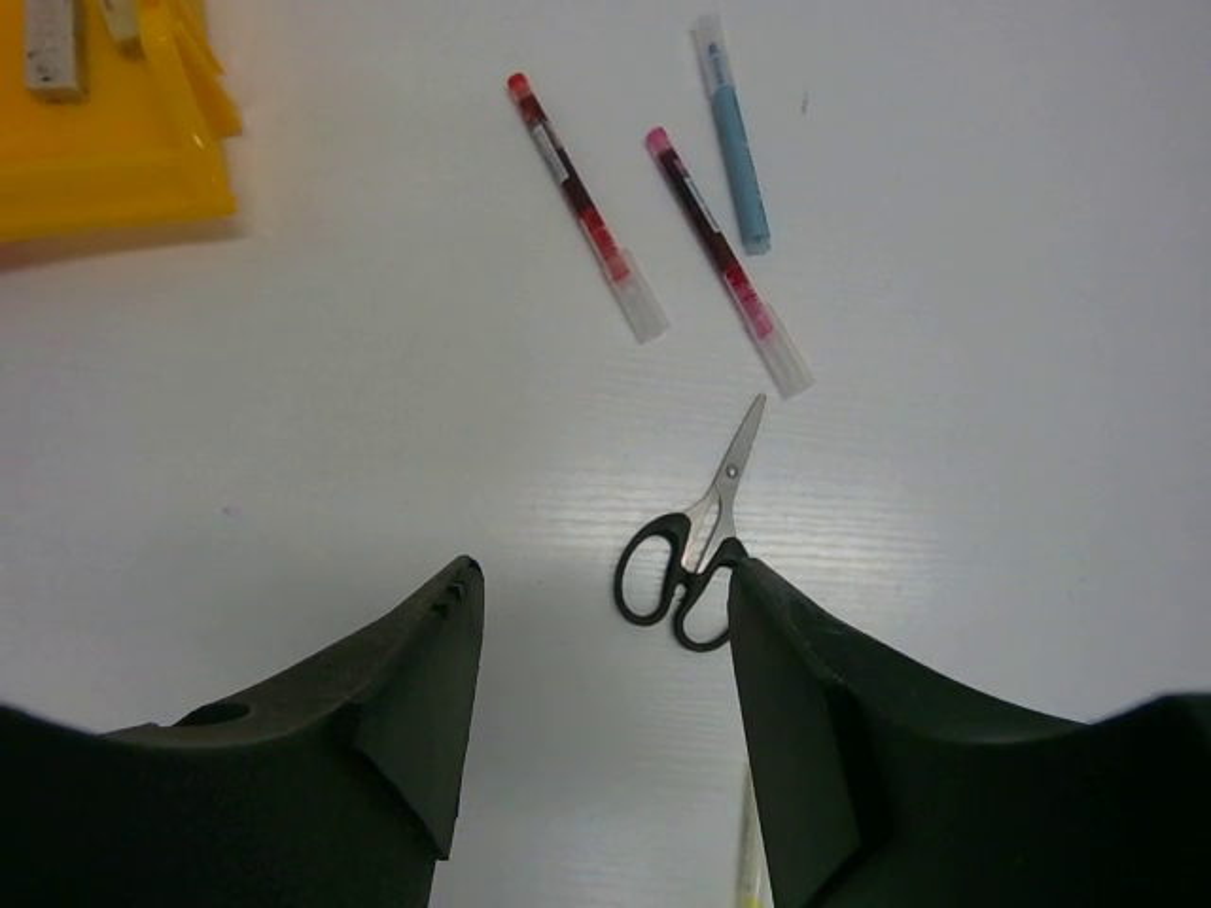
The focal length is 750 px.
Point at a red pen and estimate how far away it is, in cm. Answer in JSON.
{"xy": [625, 279], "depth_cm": 33.7}
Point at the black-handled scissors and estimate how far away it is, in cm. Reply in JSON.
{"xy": [684, 528], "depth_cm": 32.0}
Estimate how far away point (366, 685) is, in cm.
8.4
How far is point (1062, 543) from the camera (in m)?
0.332
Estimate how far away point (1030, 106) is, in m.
0.364
